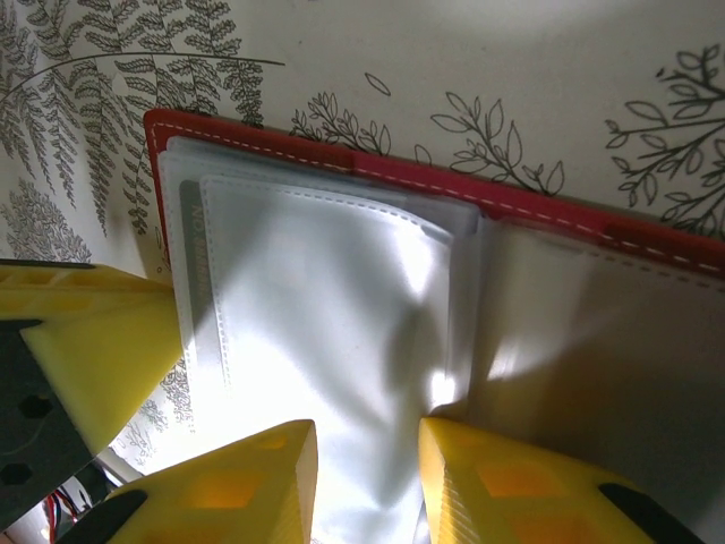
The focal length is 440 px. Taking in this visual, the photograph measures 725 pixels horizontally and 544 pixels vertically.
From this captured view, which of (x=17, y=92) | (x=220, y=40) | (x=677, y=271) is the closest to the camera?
(x=677, y=271)

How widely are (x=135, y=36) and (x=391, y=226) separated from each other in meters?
0.082

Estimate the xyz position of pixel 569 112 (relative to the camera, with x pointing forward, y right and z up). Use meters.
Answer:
(0.061, 0.028, 0.022)

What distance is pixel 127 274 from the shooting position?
0.134 metres

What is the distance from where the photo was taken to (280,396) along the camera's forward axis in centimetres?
11.1

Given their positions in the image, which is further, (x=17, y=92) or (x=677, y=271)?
(x=17, y=92)

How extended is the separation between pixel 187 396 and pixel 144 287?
5.3 cm

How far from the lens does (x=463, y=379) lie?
0.271ft

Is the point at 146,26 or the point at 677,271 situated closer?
the point at 677,271

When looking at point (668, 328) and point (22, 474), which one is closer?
point (668, 328)

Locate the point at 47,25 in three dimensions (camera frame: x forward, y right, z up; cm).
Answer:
(12.1, -8.8, 6.8)

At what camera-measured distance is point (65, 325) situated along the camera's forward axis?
0.322 feet

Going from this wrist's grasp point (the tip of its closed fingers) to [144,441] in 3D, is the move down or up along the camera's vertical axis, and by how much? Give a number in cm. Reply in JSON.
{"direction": "down", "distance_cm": 4.2}

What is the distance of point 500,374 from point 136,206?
11.2cm

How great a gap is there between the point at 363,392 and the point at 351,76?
63mm

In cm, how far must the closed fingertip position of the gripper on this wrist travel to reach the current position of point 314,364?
2.0

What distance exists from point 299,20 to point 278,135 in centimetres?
2.2

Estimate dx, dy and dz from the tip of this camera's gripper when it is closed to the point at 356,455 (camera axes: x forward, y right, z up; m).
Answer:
(0.012, -0.003, -0.008)

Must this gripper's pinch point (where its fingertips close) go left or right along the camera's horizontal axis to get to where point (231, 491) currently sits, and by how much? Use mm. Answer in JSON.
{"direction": "left", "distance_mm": 22}

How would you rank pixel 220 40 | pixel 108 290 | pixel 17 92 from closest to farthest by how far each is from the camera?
pixel 220 40, pixel 108 290, pixel 17 92

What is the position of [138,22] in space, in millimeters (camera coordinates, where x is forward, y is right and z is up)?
(101, -53, 58)

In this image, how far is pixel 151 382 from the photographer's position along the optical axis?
0.118 m

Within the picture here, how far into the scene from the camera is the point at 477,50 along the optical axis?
6.5 centimetres

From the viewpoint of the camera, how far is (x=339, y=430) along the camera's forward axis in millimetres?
105

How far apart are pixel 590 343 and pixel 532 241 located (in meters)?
0.019

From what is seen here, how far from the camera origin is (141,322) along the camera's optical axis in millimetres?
114

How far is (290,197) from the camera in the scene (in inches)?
3.23
